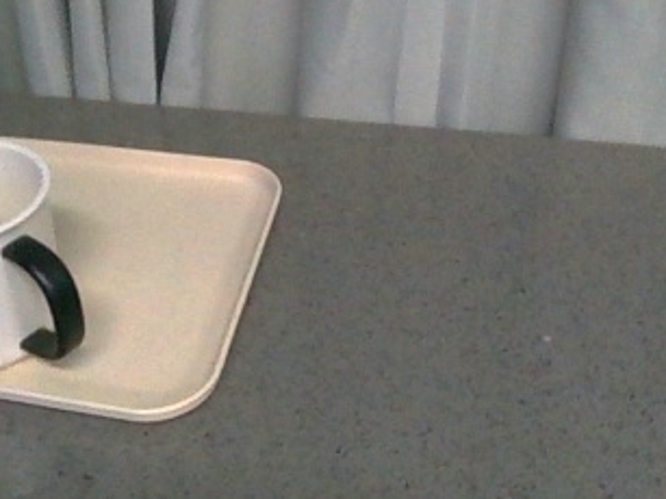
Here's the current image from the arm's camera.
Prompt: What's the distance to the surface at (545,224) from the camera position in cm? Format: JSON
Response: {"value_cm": 55.1}

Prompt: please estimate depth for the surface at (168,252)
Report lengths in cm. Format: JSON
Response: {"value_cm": 51.6}

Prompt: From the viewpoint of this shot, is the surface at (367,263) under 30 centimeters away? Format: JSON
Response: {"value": false}

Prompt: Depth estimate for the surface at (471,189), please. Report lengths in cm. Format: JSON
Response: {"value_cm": 58.4}

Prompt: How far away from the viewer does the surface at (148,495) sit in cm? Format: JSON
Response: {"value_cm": 37.5}

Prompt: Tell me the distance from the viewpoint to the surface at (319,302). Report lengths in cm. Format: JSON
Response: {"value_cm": 48.3}

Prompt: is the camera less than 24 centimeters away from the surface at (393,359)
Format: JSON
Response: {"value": false}

